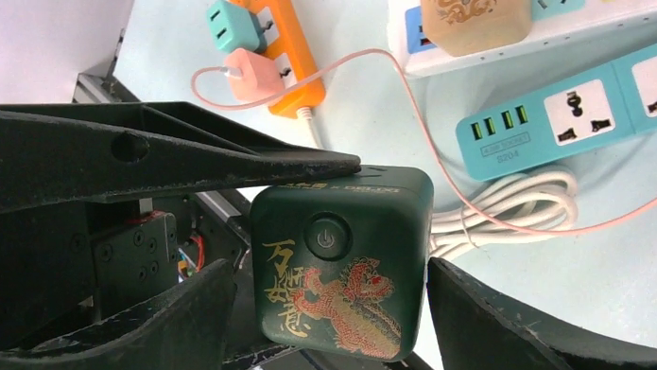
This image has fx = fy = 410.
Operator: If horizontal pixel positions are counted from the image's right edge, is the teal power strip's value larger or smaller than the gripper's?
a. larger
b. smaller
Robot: b
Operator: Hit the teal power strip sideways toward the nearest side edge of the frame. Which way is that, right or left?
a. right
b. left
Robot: a
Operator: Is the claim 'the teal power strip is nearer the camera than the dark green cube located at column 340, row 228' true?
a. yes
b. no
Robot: b
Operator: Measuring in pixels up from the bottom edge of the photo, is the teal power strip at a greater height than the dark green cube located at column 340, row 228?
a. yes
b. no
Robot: a
